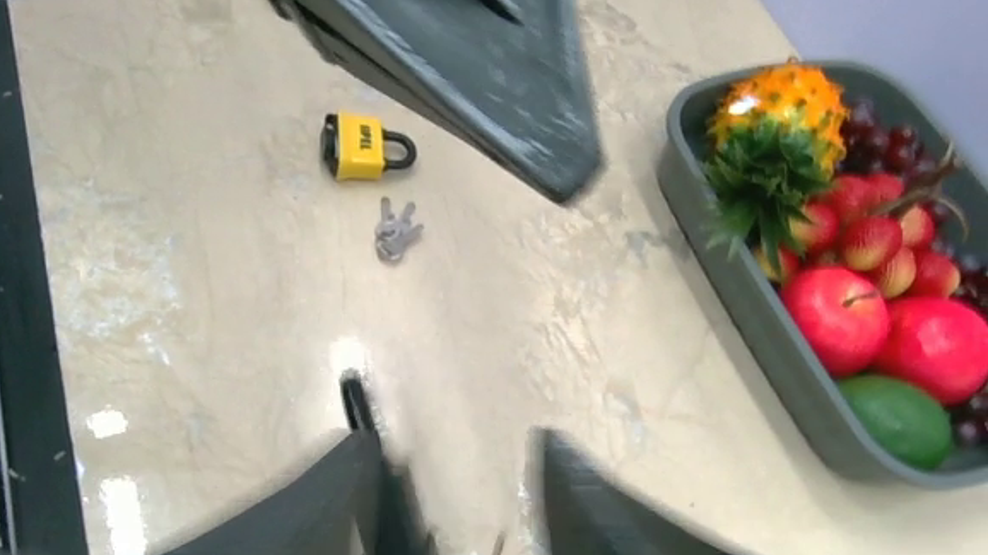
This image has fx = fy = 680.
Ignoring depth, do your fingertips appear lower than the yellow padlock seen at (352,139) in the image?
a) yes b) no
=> a
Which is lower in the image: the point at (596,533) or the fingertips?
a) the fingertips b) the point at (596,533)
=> b
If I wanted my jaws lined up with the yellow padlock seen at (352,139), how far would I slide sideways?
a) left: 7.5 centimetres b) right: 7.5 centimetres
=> a
